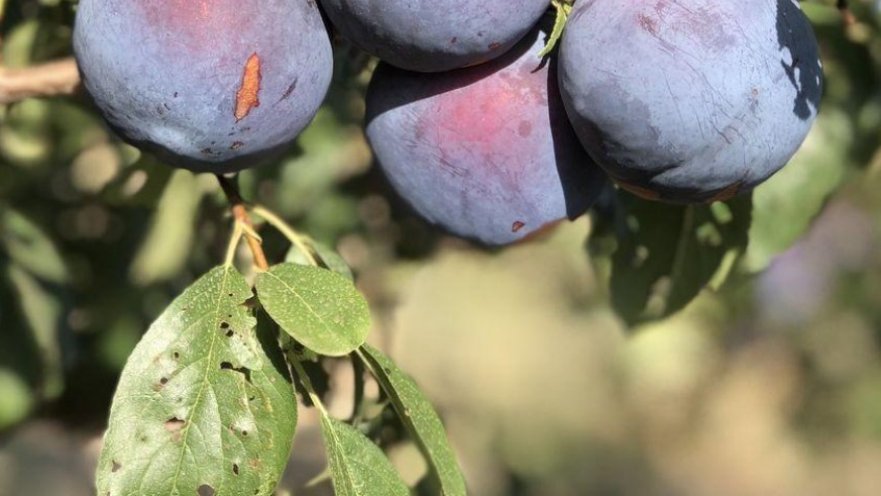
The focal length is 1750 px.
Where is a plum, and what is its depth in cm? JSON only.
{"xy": [688, 71], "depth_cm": 28.0}
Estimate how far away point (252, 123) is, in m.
0.293
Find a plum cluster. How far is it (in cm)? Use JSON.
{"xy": [452, 45], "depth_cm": 28.8}
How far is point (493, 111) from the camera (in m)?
0.302
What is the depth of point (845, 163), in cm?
37.6
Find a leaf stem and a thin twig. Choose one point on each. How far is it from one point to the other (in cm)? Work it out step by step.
Leaf stem: pixel (2, 2), depth ≈ 33.9 cm
Thin twig: pixel (243, 220), depth ≈ 31.2 cm
Difference in the image plane ≈ 6.2 cm
Depth difference = 33.9 − 31.2 = 2.7 cm
Straight-line distance = √(difference in the image plane² + depth difference²) = √(6.2² + 2.7²) = 6.8 cm
